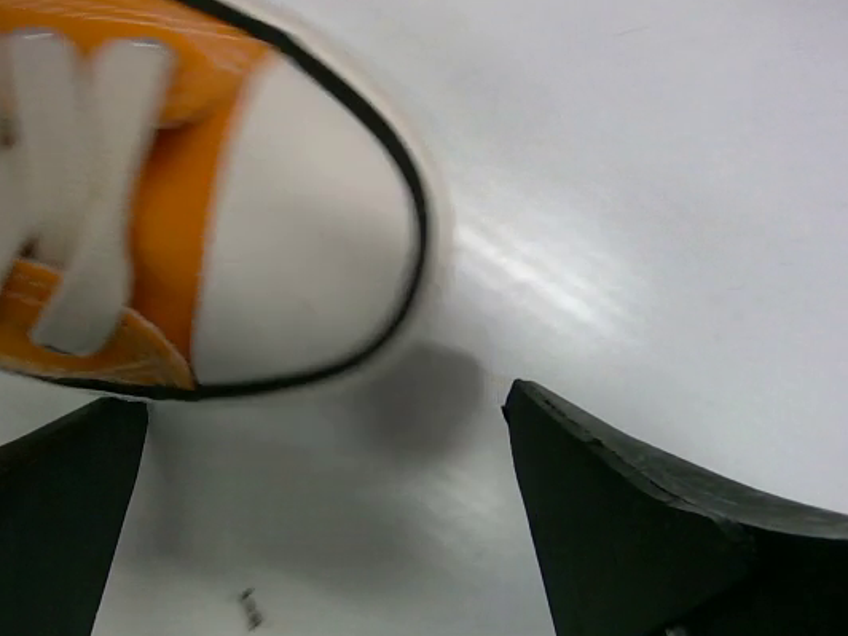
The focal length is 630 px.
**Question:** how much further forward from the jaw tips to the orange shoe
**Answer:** 0.03m

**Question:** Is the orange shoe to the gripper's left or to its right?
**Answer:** left

